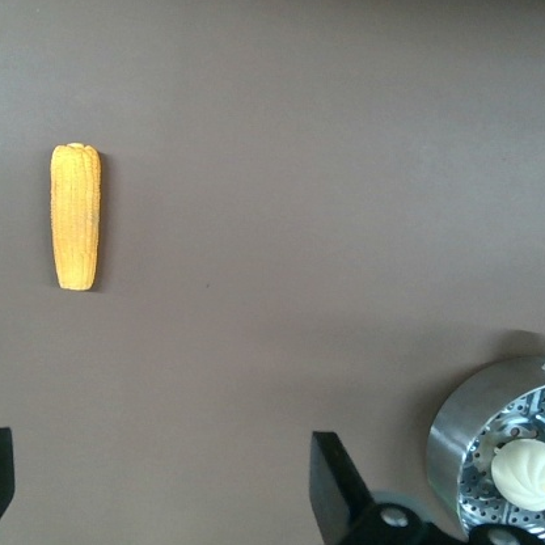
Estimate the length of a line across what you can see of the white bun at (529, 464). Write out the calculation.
Real span: about 7.8 cm
Opposite edges: (529, 439), (529, 510)
Span in the image = 510 - 439 = 71 px
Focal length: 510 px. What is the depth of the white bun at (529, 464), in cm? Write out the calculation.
Depth = focal length * real span / span in the image = 510 * 7.8 / 71 = 56.0 cm
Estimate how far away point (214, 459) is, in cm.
60.6
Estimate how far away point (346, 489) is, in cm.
11.6
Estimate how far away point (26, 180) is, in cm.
56.2
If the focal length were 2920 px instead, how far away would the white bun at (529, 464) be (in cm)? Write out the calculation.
Depth = focal length * real span / span in the image = 2920 * 7.8 / 71 = 320.8 cm
